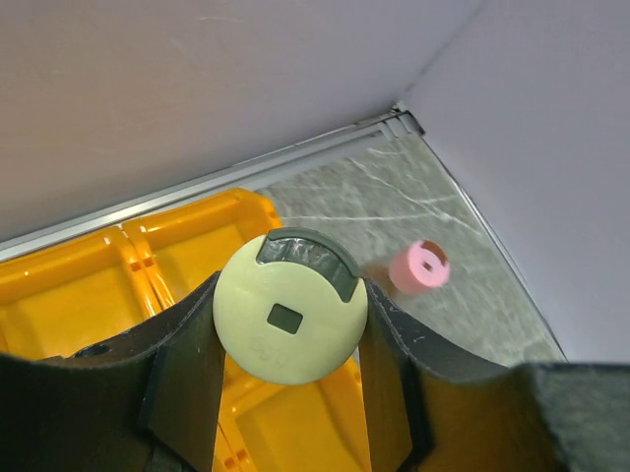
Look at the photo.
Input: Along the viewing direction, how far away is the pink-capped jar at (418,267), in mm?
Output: Close to 355 mm.
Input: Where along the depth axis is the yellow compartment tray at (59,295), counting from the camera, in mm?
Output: 331 mm or so.
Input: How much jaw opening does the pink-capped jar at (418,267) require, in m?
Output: 0.057 m
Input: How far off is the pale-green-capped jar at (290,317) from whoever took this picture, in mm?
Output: I'd estimate 118 mm.
